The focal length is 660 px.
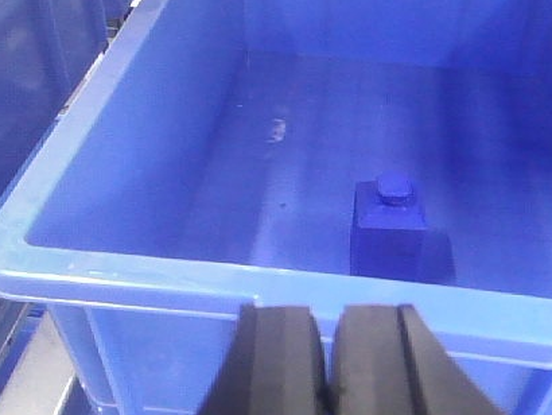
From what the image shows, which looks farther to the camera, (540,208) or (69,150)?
(540,208)

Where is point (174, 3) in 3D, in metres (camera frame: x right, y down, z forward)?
(-0.069, -0.140, 0.457)

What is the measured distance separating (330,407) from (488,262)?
0.430 m

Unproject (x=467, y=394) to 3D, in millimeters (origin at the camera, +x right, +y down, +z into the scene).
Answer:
(24, 24, 85)

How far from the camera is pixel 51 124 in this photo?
23.67 inches

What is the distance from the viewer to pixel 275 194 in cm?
54.3

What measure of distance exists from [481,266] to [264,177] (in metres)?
0.189

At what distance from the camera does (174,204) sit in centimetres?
48.7

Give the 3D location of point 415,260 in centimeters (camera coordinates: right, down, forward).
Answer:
(9.2, 3.5, 43.8)

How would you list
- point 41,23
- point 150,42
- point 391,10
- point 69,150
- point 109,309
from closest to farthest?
point 109,309 → point 69,150 → point 150,42 → point 41,23 → point 391,10

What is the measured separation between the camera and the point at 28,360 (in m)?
0.420

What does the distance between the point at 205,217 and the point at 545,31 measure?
1.257ft

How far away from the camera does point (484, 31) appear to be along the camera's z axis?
64.9cm

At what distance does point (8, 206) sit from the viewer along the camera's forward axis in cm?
30.2

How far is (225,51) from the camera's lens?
613 millimetres

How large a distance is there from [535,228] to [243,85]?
0.307 metres

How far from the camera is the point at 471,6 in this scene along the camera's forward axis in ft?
2.079

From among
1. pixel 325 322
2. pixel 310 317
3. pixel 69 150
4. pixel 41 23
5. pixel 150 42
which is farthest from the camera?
pixel 41 23

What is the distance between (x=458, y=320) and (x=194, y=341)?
119mm

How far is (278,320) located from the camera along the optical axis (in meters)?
0.105

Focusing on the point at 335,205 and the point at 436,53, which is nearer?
the point at 335,205

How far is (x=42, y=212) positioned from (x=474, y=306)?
18.9 cm

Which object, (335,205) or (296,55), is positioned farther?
(296,55)
